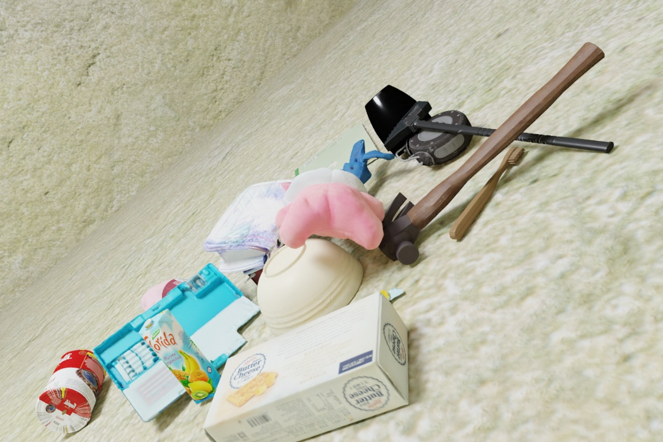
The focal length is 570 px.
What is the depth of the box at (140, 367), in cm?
83.9
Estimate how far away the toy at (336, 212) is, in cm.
75.3
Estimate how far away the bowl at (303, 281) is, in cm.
75.0
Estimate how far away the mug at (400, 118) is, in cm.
94.6
